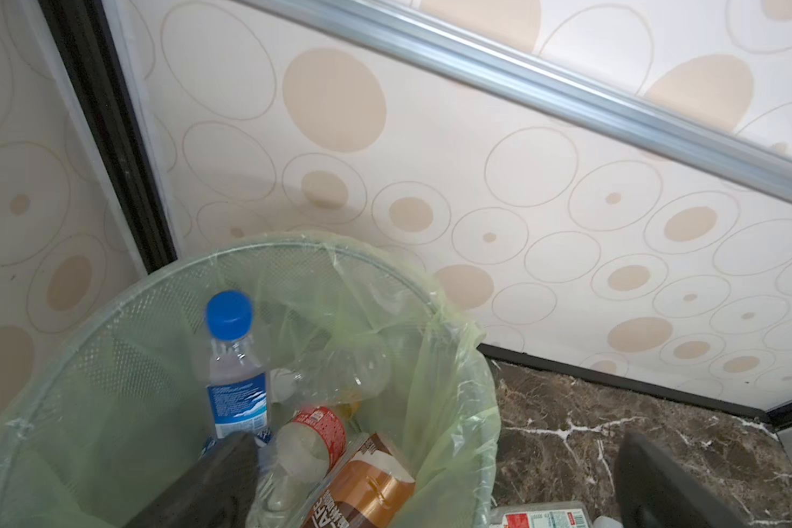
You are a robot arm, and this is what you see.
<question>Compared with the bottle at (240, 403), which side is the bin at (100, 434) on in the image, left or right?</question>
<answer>left</answer>
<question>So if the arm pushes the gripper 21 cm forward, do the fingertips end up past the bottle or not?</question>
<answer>yes</answer>
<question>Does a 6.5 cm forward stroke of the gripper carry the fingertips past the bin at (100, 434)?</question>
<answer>no</answer>
